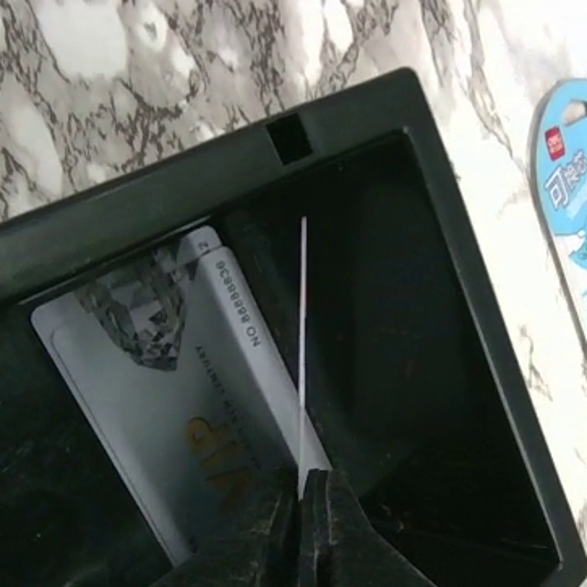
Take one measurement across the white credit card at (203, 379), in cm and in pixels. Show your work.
Physical size ~ 5.3 cm
Opposite edges: (100, 439), (272, 340)
Size in pixels = sqrt((272 - 100)**2 + (439 - 340)**2) = 198 px
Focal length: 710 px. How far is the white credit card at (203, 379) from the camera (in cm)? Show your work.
Distance = focal length * physical size / size in pixels = 710 * 5.3 / 198 = 19.0 cm
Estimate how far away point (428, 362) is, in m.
0.156
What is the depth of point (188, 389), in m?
0.183
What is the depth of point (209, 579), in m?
0.086
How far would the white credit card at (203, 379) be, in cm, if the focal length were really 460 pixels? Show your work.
Distance = focal length * physical size / size in pixels = 460 * 5.3 / 198 = 12.3 cm
